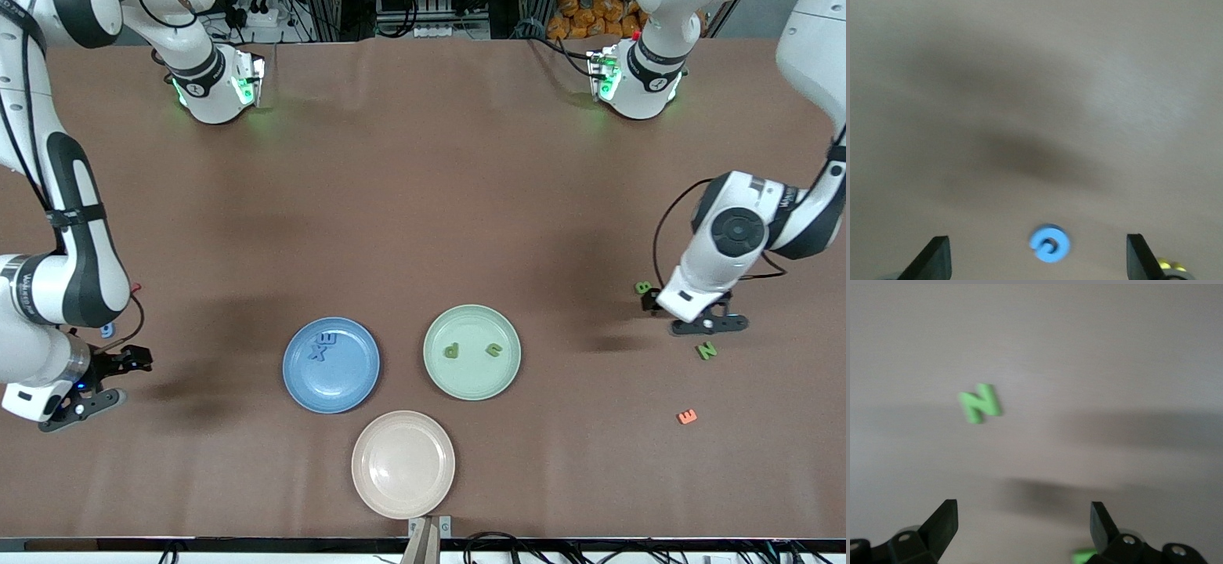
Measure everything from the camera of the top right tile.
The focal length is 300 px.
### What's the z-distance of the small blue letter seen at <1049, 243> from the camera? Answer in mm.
261mm

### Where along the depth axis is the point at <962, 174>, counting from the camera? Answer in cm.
25.9cm

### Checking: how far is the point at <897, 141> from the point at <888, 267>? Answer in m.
0.116m

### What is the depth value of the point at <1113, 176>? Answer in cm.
25.2cm

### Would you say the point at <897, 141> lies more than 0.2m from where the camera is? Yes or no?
yes

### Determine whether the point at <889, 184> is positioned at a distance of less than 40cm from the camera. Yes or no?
yes

